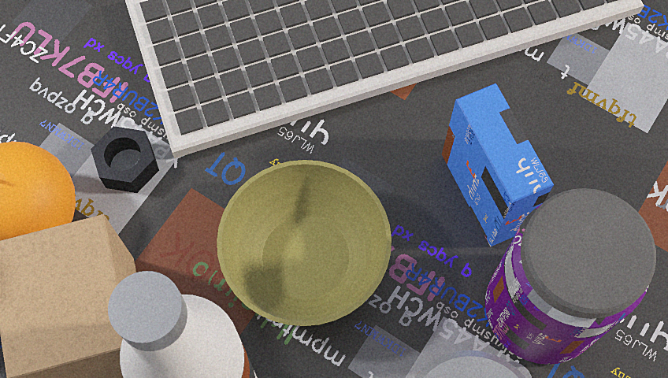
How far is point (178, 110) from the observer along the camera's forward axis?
0.66 meters

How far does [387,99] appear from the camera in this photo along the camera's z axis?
676mm

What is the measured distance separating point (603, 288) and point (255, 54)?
0.996 ft

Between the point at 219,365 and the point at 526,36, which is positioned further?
the point at 526,36

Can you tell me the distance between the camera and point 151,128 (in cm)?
66.8

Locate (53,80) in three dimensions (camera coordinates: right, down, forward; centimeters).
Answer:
(-20.3, -7.8, 68.2)

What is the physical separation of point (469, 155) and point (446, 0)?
0.14 meters

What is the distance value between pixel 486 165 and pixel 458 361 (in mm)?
133

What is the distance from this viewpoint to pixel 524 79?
0.68 metres

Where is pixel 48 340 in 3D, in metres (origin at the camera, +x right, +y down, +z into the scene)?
(-0.159, 0.084, 0.523)

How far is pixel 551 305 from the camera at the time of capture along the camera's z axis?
0.51 metres

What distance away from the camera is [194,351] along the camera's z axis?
0.43 metres

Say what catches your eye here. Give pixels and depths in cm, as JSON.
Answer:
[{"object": "box", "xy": [494, 164], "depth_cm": 56.4}, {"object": "nut", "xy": [116, 145], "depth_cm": 65.1}, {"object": "bottle", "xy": [173, 332], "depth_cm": 38.6}, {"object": "jar", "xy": [569, 276], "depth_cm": 49.4}]

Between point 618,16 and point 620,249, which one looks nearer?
point 620,249

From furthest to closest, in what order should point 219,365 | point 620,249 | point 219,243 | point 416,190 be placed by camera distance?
1. point 416,190
2. point 219,243
3. point 620,249
4. point 219,365

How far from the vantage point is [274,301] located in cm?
61.0

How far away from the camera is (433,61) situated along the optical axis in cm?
67.1

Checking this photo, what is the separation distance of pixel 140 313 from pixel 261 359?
23.5 cm
